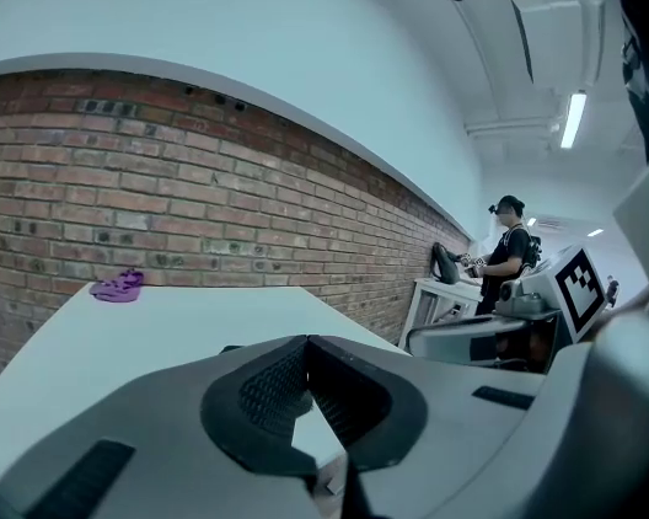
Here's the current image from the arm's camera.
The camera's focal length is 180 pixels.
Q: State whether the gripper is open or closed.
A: It is open.
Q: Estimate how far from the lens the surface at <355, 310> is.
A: 46.1 inches
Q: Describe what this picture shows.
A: A gripper is held over a white table with a crumpled purple item on it, beside a brick wall, while a person in dark clothes and a cap stands in the background.
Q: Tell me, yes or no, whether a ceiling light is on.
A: Yes, a ceiling light is on.
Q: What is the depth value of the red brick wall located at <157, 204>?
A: 17.1 inches
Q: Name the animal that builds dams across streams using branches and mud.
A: The beaver
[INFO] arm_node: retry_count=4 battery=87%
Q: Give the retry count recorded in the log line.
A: 4
